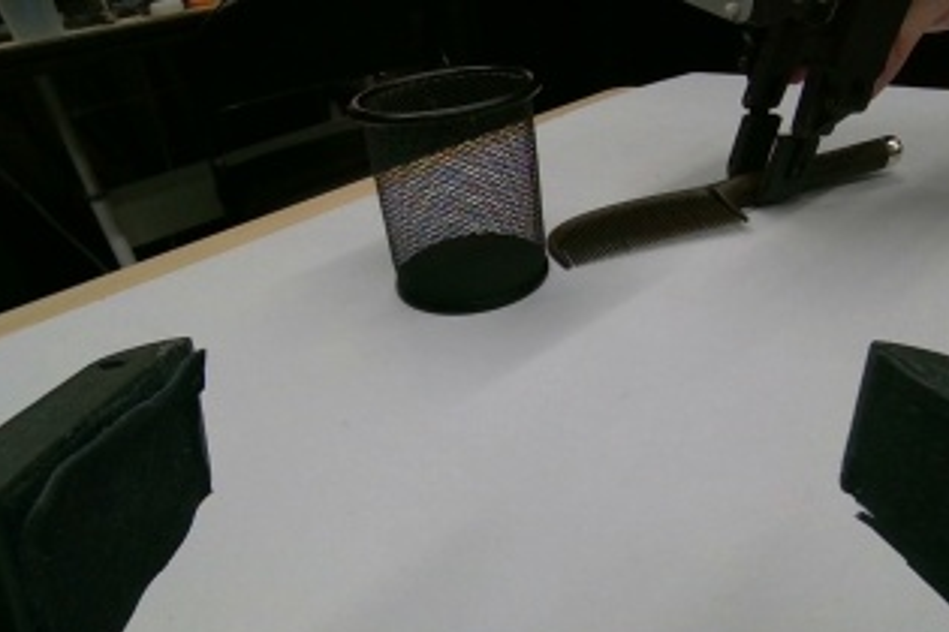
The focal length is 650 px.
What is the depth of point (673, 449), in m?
0.230
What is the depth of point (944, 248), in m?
0.322
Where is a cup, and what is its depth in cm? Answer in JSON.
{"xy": [450, 136], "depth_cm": 28.3}
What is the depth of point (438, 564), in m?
0.201
